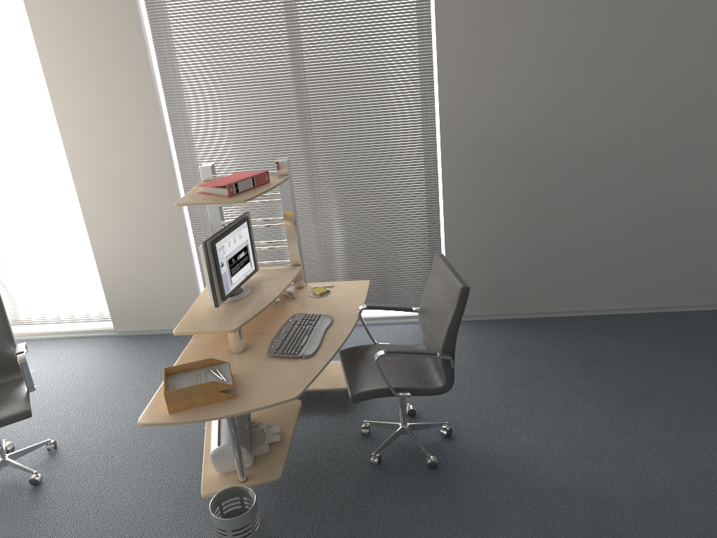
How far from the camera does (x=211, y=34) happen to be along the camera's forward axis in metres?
4.32

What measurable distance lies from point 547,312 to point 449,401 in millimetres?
1379

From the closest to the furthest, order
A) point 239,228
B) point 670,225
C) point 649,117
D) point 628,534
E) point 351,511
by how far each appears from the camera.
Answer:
1. point 628,534
2. point 351,511
3. point 239,228
4. point 649,117
5. point 670,225

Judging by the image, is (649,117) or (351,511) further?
(649,117)

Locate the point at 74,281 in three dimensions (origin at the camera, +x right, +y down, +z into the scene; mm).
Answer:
(-2366, 108, 5175)

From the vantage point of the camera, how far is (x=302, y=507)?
3.22 meters

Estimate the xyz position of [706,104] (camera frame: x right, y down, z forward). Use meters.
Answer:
(2.34, -1.10, 4.18)

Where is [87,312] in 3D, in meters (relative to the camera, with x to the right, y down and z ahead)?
(-2.31, 0.37, 5.29)

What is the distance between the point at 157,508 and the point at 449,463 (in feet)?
5.22

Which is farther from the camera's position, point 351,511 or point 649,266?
point 649,266

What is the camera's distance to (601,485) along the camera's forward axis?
3.17 metres

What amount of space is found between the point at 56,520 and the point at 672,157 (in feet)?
14.6

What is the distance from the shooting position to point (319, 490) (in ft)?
10.9

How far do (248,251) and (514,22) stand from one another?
7.53ft

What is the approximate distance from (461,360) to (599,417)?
1.03 metres

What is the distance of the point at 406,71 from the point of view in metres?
4.32

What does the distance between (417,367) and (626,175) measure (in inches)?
87.0

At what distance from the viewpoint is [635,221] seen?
14.9ft

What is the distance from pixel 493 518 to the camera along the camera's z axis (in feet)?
9.96

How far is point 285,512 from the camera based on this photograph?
126 inches

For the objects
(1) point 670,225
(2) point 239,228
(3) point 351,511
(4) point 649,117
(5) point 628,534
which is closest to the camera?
(5) point 628,534

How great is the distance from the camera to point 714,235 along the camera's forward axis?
4523mm

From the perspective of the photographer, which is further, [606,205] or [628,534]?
[606,205]
